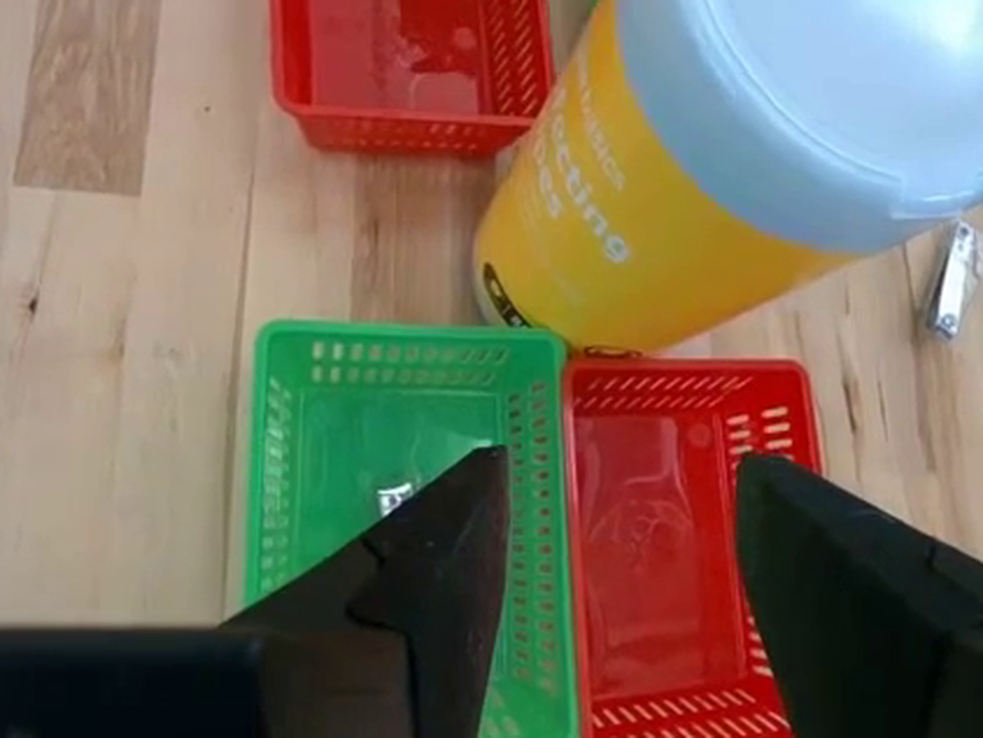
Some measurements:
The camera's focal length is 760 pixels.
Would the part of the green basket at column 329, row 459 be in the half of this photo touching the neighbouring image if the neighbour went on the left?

Yes.

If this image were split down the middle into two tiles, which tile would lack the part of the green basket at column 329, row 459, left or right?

Right.

